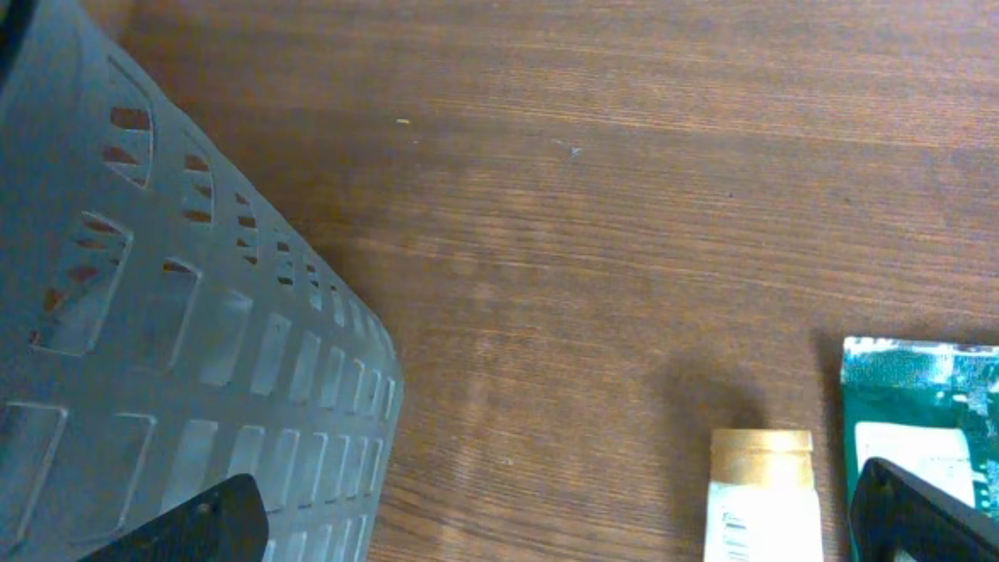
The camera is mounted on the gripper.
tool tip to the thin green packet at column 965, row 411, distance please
28.4 centimeters.

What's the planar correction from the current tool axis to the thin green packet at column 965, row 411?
21.5 centimeters to the right; 9.8 centimeters down.

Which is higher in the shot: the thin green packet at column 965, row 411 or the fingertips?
The thin green packet at column 965, row 411.

